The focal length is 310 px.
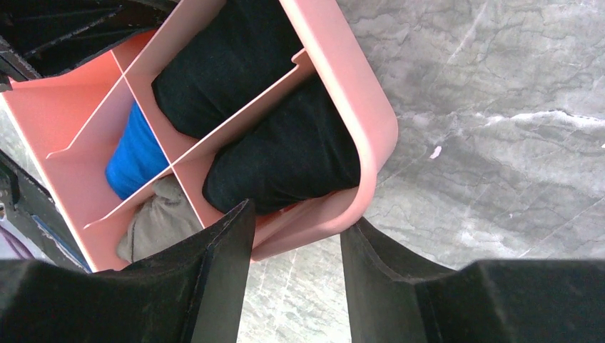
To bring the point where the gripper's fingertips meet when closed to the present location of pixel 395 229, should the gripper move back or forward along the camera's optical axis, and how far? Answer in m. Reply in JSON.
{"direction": "forward", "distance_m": 0.047}

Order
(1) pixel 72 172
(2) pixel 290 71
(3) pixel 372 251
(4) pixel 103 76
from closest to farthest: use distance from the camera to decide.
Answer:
(3) pixel 372 251 < (2) pixel 290 71 < (1) pixel 72 172 < (4) pixel 103 76

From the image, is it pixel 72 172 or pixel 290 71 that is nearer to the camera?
pixel 290 71

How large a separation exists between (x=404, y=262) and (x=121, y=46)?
186mm

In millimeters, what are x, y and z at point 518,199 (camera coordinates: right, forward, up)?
(109, 159, -15)

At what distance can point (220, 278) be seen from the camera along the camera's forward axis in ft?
0.305

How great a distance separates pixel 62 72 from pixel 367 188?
156mm

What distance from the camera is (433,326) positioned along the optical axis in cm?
4.7

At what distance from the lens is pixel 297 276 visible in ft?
0.807

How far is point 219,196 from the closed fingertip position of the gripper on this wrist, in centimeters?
5.2

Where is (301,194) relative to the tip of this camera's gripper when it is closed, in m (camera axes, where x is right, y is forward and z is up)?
(0.002, 0.009, 0.007)

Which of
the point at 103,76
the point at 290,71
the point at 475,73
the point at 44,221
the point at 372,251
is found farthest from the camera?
the point at 44,221

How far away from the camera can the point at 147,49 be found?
0.165m

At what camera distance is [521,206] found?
15.9 cm

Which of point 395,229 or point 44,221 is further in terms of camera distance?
point 44,221

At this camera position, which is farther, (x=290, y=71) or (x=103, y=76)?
(x=103, y=76)

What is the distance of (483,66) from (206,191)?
0.161 meters

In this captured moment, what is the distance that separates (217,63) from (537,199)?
0.570 ft

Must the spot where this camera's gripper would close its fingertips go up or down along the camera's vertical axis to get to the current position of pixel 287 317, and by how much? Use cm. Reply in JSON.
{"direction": "down", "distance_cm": 10.8}

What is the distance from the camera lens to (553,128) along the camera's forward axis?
0.473 feet

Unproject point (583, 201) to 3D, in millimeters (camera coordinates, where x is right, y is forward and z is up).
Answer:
(131, 146, -15)

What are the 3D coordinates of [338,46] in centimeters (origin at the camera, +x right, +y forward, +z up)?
(1.1, 11.4, 4.5)

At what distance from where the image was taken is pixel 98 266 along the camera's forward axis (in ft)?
0.742

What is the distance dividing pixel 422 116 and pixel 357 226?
0.092 meters

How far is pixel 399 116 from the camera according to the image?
0.176m

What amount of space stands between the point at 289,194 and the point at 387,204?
0.227 ft

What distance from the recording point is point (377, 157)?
0.106 meters
